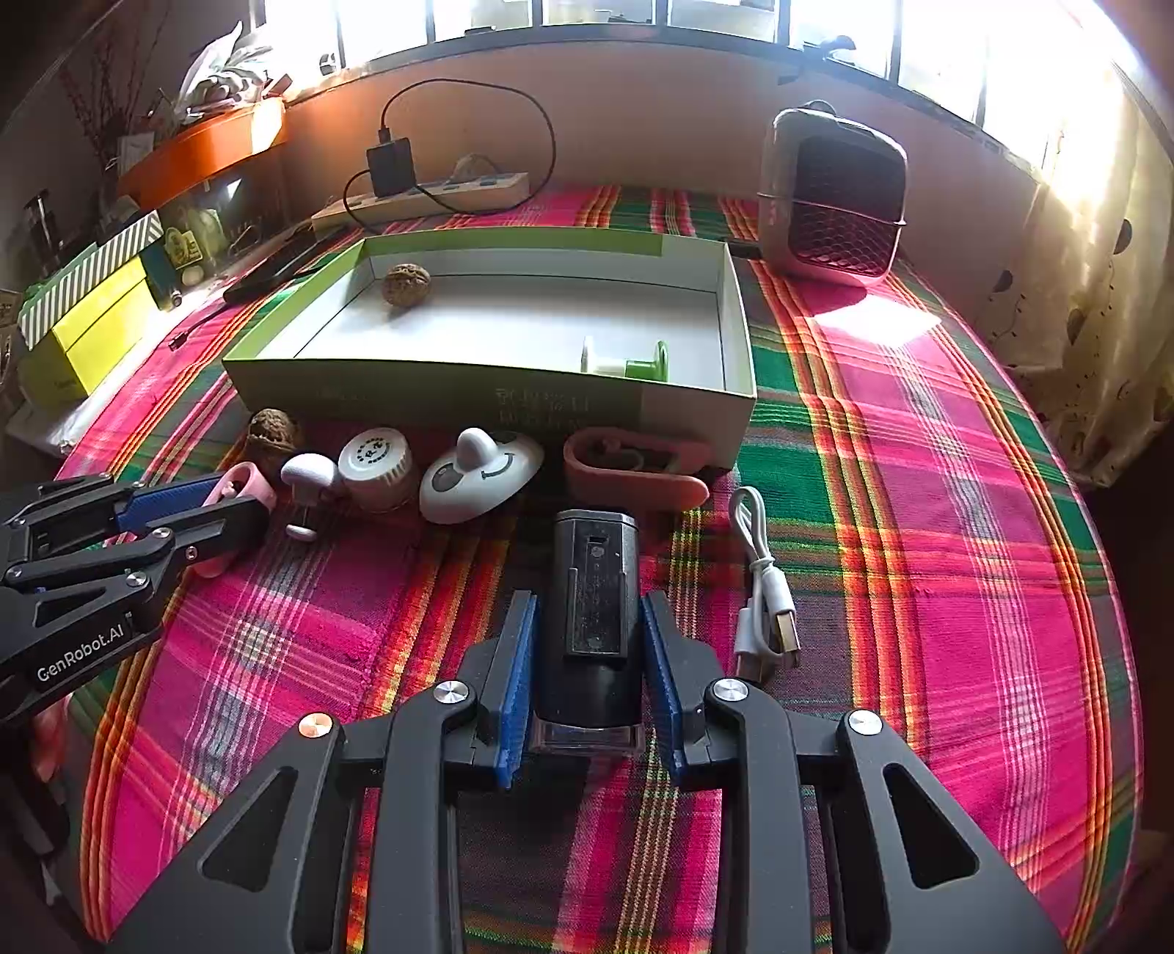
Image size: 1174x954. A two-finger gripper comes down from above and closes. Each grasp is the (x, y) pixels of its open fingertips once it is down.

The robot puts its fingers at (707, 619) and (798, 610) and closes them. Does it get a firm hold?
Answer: Yes

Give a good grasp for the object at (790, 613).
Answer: [[703, 581], [800, 572]]

